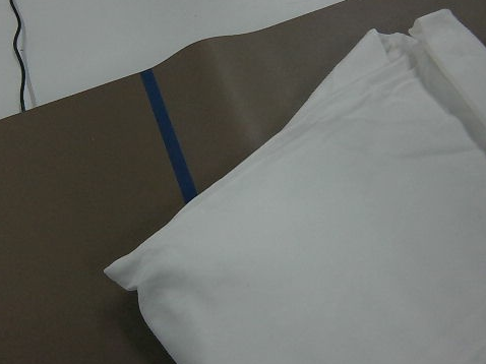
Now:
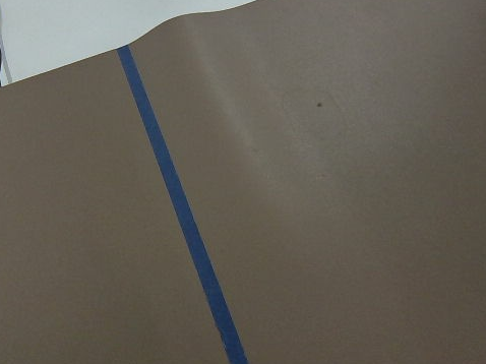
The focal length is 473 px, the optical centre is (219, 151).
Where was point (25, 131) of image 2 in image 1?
[48, 157]
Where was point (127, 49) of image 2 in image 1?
[151, 73]
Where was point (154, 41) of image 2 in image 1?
[177, 65]
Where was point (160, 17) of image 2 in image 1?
[183, 36]
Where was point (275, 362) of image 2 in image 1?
out of view
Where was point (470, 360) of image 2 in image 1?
out of view
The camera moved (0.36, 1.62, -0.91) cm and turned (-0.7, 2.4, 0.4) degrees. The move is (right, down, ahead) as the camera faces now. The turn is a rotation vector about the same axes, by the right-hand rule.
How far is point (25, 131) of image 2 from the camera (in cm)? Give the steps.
In image 1: (48, 157)
Lens distortion: small
With the camera's turn undone = (48, 157) rotated by (0.7, -2.4, -0.4) degrees = (25, 153)
Parallax in y = 153 - 131 = 22 px
Pixels from centre = 153 - 151 = 2 px
Depth = (focal length · move down - pixels from centre · move ahead) / parallax = (473 · 1.62 - 2 · (-0.91)) / 22 = (766.26 - (-1.82)) / 22 = 768.08 / 22 = 34.9 cm
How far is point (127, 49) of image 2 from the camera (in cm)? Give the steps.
In image 1: (151, 73)
Lens distortion: small
With the camera's turn undone = (151, 73) rotated by (0.7, -2.4, -0.4) degrees = (130, 67)
Parallax in y = 67 - 49 = 18 px
Pixels from centre = 67 - 151 = -84 px
Depth = (focal length · move down - pixels from centre · move ahead) / parallax = (473 · 1.62 - (-84) · (-0.91)) / 18 = (766.26 - 76.44) / 18 = 689.82 / 18 = 38.3 cm
